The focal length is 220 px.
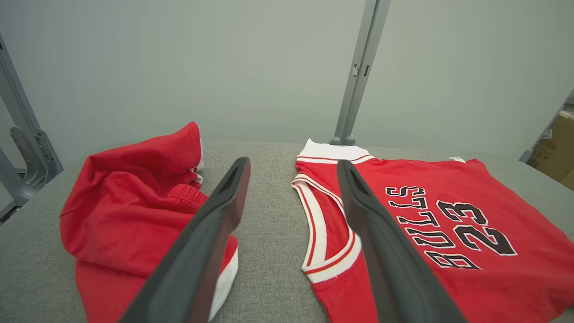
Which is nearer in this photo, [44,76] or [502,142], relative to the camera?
[44,76]

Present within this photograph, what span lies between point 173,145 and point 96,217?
9.2cm

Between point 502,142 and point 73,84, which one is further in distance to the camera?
point 502,142

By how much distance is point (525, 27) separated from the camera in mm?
610

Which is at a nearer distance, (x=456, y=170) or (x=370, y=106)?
(x=456, y=170)

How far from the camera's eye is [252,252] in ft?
0.733

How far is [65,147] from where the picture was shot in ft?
1.916

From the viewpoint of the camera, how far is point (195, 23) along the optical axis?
488mm

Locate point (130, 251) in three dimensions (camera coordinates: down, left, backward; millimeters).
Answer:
(73, 119, -162)

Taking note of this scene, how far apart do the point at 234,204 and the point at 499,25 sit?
91.6cm

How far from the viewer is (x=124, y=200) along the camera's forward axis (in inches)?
7.24

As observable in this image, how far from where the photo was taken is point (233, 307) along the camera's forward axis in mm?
182

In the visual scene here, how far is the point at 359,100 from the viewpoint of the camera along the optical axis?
685mm

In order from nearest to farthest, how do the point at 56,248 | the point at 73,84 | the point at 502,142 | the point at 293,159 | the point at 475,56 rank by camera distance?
the point at 56,248
the point at 293,159
the point at 73,84
the point at 475,56
the point at 502,142

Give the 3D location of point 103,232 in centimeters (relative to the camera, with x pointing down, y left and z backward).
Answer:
(6.1, 14.3, -16.6)

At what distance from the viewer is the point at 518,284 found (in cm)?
20.5

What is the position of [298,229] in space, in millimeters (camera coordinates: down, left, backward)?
(86, -14, -255)

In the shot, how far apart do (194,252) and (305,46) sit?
0.600 meters

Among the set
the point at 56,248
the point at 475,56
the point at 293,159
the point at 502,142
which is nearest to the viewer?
the point at 56,248

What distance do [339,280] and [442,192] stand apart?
9.10 inches

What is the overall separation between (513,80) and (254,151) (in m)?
0.913

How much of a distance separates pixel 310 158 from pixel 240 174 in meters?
0.283

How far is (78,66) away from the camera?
47.5 cm
